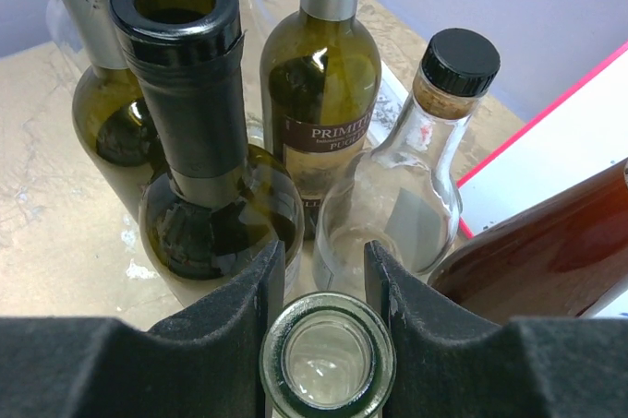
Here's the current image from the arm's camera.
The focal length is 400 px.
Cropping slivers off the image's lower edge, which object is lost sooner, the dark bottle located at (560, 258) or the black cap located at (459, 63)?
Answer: The dark bottle
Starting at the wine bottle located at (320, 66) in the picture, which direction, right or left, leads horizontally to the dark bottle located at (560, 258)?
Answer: Right
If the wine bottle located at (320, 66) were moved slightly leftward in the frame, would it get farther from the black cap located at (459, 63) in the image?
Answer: Yes
